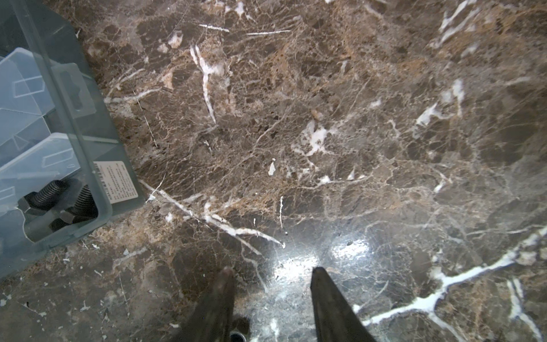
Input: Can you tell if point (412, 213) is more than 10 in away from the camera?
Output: no
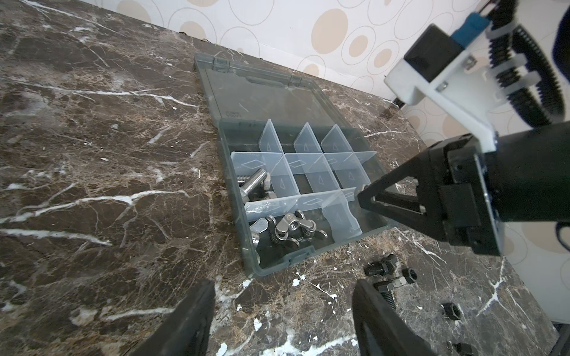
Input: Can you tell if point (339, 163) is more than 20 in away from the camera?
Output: no
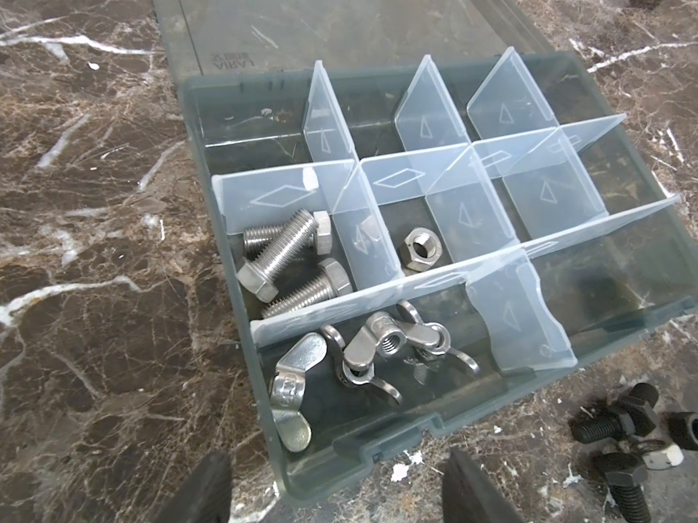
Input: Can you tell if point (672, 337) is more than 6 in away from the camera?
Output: yes
